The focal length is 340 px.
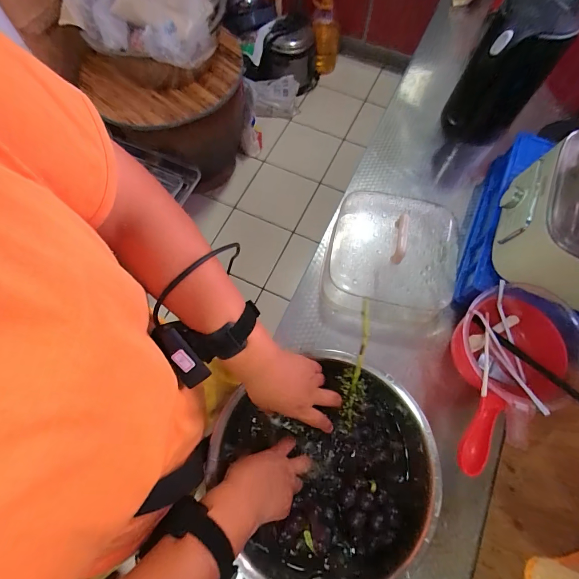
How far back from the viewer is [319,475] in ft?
1.53

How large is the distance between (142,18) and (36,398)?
1.21 metres

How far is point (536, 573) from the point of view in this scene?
13.12 inches

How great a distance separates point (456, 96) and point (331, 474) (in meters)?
0.70

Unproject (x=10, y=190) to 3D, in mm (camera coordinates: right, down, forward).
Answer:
(-141, -50, 170)

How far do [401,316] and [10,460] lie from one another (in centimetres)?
50.4

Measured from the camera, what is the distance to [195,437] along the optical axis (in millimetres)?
393

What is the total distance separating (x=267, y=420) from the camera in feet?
1.62

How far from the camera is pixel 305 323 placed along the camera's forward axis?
1.920 feet

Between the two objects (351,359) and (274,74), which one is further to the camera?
(274,74)

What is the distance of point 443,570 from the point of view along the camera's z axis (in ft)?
1.53

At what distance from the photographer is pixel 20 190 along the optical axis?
0.573 feet

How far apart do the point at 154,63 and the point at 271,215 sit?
32.01 inches

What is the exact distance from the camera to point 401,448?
18.86 inches

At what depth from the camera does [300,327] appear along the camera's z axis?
0.58 meters

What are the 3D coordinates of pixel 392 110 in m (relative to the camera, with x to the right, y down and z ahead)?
(0.247, -0.428, 0.807)

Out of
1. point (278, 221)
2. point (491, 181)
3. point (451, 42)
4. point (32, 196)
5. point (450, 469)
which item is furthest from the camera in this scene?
point (278, 221)

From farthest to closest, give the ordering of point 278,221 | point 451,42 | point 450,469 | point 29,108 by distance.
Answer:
point 278,221
point 451,42
point 450,469
point 29,108

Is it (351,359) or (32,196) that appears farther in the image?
(351,359)

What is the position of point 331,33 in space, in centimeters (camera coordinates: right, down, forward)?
(23.9, -144.2, 189.9)

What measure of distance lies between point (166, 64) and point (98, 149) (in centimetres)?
93.9

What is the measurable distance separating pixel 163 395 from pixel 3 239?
0.17 m

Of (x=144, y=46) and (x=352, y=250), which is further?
(x=144, y=46)
